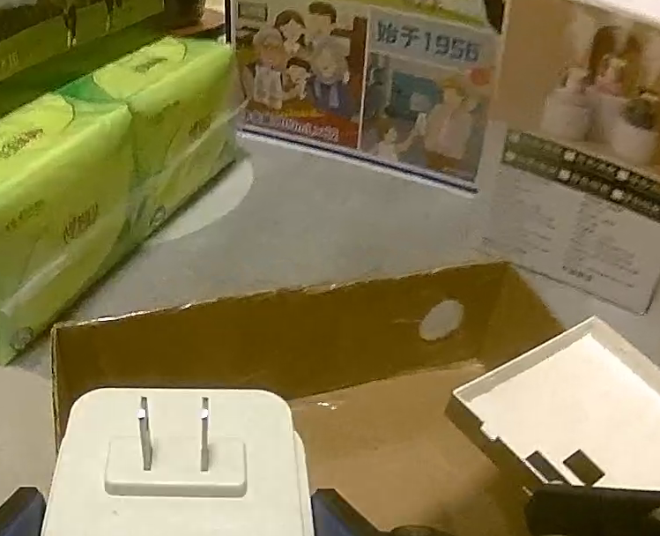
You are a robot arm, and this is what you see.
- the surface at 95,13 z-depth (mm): 373
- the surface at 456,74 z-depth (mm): 452
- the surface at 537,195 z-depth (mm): 391
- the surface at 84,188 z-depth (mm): 318
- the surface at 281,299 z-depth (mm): 269
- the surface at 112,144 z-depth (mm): 335
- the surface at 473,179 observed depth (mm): 488
